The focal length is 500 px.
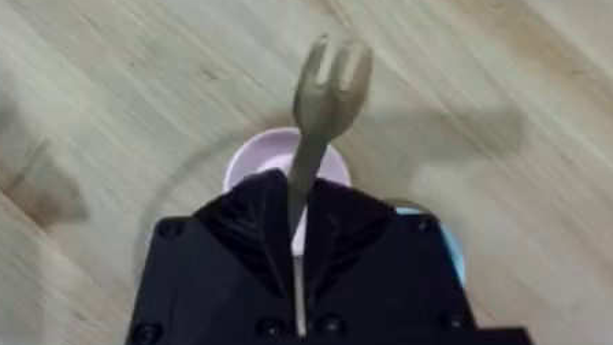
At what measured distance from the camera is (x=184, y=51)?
0.317m

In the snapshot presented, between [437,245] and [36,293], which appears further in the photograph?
[36,293]

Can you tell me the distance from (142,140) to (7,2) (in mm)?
127

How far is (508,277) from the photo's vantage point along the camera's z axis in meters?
0.325

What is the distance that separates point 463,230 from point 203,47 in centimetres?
20.4

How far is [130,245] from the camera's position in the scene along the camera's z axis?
319 millimetres

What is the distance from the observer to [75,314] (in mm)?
320

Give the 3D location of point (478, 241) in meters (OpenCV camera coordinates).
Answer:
(0.109, 0.044, 0.324)

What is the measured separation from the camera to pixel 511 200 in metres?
0.324

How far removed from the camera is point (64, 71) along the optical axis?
0.315 m

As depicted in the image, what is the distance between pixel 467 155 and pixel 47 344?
29.3 cm

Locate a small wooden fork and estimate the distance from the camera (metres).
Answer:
[322, 110], 0.190 metres

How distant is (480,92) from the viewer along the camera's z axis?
32.2 centimetres

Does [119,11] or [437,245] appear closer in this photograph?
[437,245]

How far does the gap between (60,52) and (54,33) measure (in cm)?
1.3

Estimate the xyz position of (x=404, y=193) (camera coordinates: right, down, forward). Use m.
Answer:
(0.062, 0.013, 0.322)

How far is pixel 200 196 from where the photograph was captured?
31.9cm
